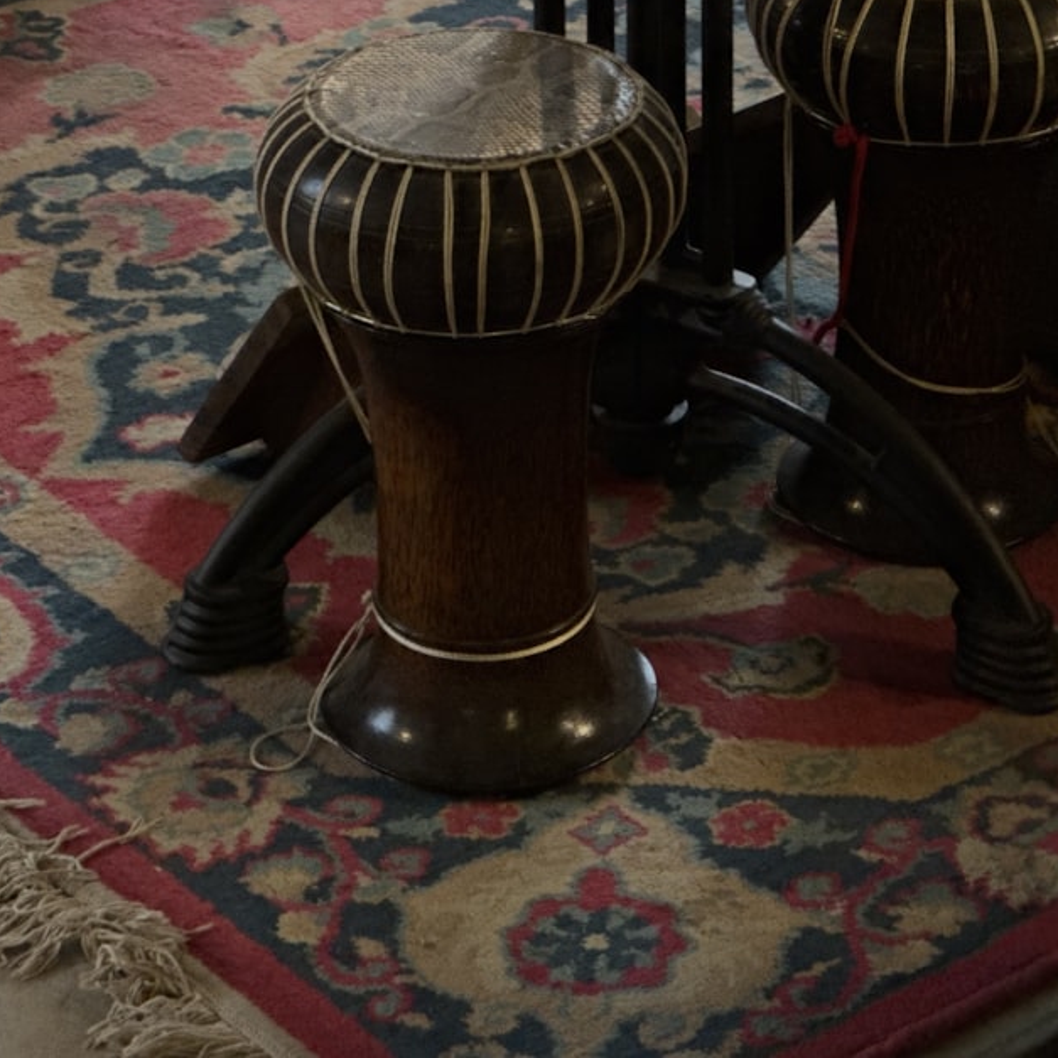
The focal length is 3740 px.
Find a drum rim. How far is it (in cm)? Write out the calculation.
Position in the image: (476, 164)
Edge pixels: (284, 107), (665, 103)
Apparent size = sqrt((665 - 284)^2 + (107 - 103)^2) = 381 px
Physical size ≈ 22.8 cm
Distance from the camera = focal length * physical size / apparent size = 3740 * 22.8 / 381 = 223.8 cm
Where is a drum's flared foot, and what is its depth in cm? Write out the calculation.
Position in the image: (490, 711)
Edge pixels: (321, 721), (652, 704)
Apparent size = sqrt((652 - 321)^2 + (721 - 704)^2) = 331 px
Physical size ≈ 20.8 cm
Distance from the camera = focal length * physical size / apparent size = 3740 * 20.8 / 331 = 235.0 cm
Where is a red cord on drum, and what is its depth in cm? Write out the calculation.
Position in the image: (847, 223)
Edge pixels: (822, 343), (858, 129)
Apparent size = sqrt((858 - 822)^2 + (343 - 129)^2) = 217 px
Physical size ≈ 14.3 cm
Distance from the camera = focal length * physical size / apparent size = 3740 * 14.3 / 217 = 246.5 cm
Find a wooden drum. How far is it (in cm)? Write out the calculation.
Position in the image: (480, 380)
Edge pixels: (466, 36), (493, 792)
Apparent size = sqrt((493 - 466)^2 + (792 - 36)^2) = 756 px
Physical size ≈ 45.5 cm
Distance from the camera = focal length * physical size / apparent size = 3740 * 45.5 / 756 = 225.1 cm
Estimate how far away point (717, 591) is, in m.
2.559
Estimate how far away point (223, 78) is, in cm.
326.9
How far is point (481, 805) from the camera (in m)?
2.337
